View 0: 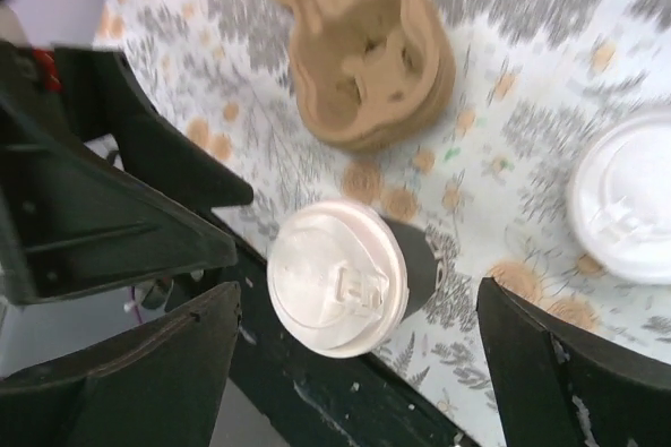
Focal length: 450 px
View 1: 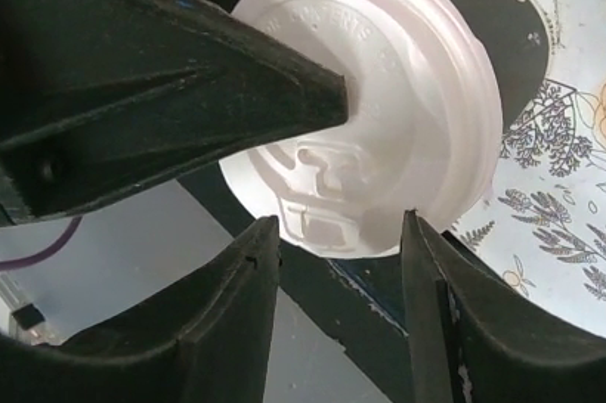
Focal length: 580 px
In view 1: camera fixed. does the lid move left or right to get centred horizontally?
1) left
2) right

1

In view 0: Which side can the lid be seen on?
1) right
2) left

1

